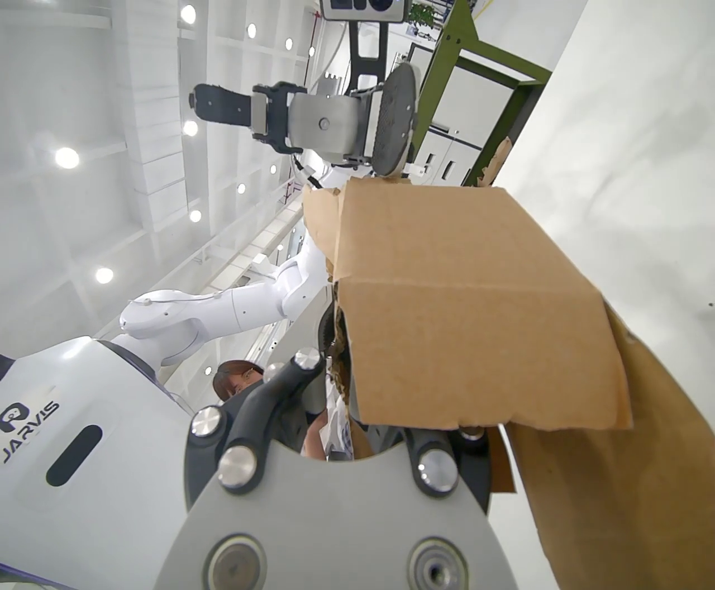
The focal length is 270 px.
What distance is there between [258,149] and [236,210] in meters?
1.362

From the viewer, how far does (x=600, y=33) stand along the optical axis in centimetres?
27.3

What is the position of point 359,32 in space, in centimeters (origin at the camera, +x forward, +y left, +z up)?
(21.6, -0.7, 21.5)

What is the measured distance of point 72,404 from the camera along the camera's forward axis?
283mm

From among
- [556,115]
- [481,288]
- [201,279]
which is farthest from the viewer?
[201,279]

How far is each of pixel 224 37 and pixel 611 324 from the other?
18.701 ft

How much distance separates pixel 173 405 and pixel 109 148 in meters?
4.588

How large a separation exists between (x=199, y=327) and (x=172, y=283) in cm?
501.0

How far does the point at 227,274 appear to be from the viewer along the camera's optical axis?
547.7 centimetres

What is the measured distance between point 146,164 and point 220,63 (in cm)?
195.3

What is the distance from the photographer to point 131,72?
305.6cm

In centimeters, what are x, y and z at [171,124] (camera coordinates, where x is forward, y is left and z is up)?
(376.5, 265.7, 235.3)

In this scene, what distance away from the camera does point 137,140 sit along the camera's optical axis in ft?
11.185

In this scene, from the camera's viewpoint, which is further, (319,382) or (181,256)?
(181,256)

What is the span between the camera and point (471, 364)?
2.52 inches

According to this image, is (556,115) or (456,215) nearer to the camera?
(456,215)

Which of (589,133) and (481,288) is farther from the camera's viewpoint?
(589,133)

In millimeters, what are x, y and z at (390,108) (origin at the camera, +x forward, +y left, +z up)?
(141, -21, 95)

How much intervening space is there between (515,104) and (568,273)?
1.002 meters

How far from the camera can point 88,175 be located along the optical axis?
317.2 cm

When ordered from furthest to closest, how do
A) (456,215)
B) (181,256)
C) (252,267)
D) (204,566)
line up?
(252,267) > (181,256) > (456,215) > (204,566)

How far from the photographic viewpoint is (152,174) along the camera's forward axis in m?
3.737

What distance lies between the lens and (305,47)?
5.549 m
